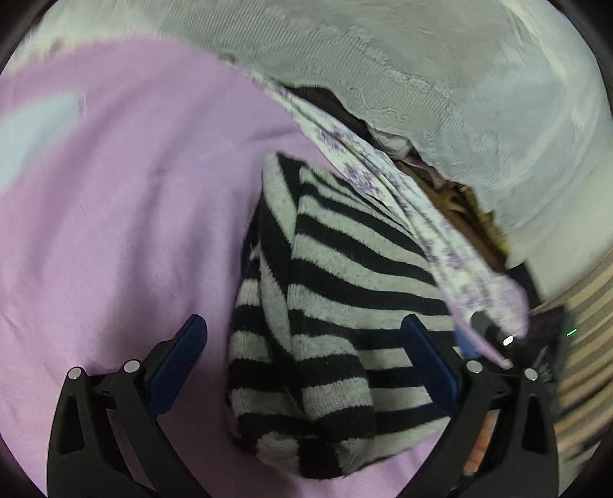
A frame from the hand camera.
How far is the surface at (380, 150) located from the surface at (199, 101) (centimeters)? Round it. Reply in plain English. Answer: That's roughly 44cm.
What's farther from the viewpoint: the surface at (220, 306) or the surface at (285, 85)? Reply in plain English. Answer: It would be the surface at (285, 85).
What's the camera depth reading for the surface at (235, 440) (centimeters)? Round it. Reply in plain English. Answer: Depth: 9cm.
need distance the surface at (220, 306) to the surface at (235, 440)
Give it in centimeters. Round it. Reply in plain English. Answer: 8cm or so.
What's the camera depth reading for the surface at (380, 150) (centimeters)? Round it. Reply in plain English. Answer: Somewhere near 52cm.
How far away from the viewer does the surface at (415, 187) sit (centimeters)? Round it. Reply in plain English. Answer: Close to 45cm.
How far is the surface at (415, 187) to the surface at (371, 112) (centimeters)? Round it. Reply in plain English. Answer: Just about 20cm.
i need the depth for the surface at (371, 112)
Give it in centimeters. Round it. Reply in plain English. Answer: Depth: 46cm.
